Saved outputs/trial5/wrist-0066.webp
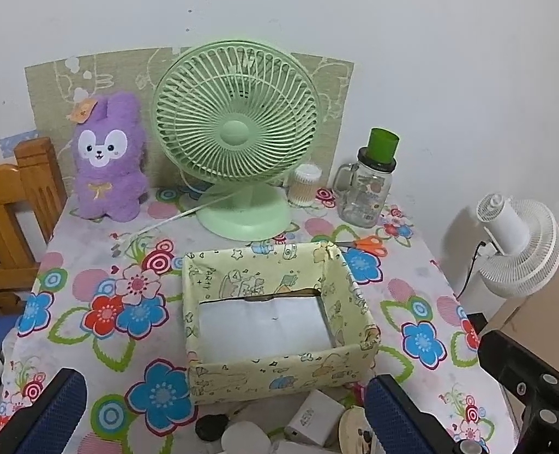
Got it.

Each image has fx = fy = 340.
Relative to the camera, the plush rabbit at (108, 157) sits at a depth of 49 cm.
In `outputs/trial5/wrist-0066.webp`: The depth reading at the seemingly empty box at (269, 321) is 43 cm.
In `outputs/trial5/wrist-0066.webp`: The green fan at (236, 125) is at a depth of 38 cm.
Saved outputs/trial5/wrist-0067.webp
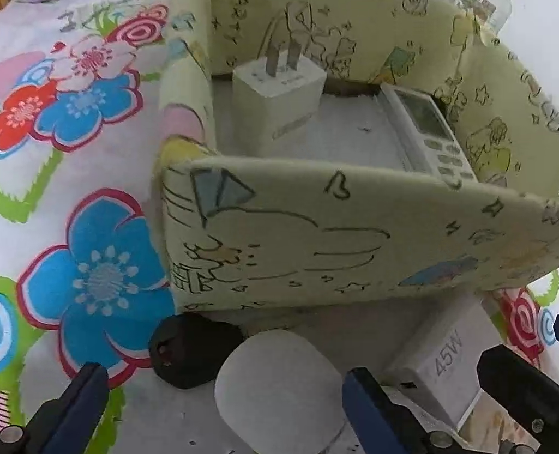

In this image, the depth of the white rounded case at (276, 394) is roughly 11 cm.
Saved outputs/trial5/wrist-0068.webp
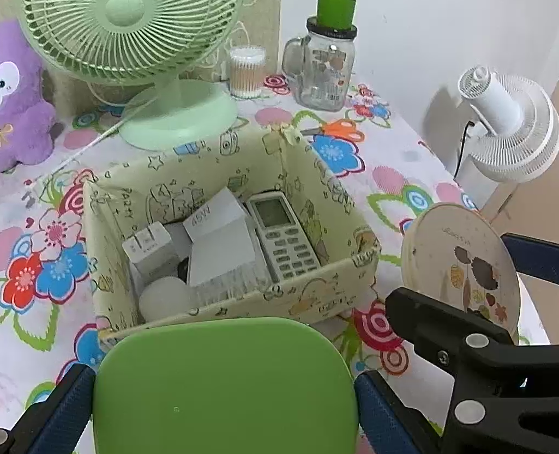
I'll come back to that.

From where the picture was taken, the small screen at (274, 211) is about 33 cm away.
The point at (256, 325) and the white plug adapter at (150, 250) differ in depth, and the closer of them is the point at (256, 325).
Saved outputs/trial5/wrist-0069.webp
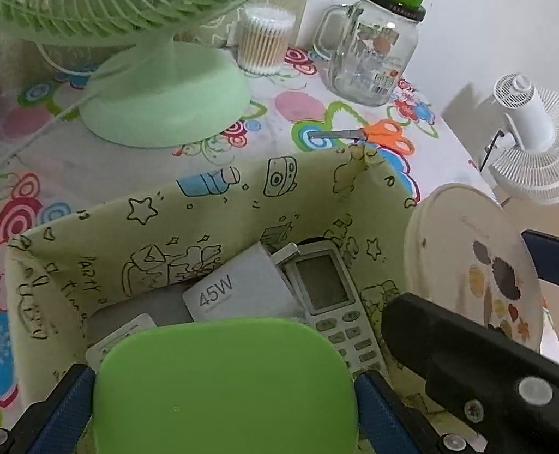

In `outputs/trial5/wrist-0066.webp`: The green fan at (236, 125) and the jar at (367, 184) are 29 cm apart.
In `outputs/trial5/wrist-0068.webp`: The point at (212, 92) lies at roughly 47 cm from the camera.
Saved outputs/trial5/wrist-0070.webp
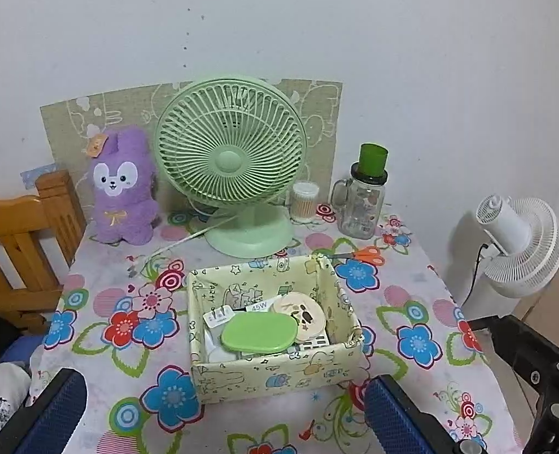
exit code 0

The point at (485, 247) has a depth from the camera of 77 cm.
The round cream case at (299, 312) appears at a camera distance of 44 cm.
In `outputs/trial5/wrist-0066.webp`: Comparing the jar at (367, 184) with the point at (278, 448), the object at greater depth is the jar at (367, 184).
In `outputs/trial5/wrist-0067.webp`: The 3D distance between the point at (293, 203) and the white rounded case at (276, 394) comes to 8 cm.
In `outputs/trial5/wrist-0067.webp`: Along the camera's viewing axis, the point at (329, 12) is 16 cm out.
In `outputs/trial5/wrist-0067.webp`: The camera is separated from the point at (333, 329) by 15 cm.
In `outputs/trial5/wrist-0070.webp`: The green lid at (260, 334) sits 38 cm from the camera.
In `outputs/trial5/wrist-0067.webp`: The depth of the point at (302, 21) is 16 cm.
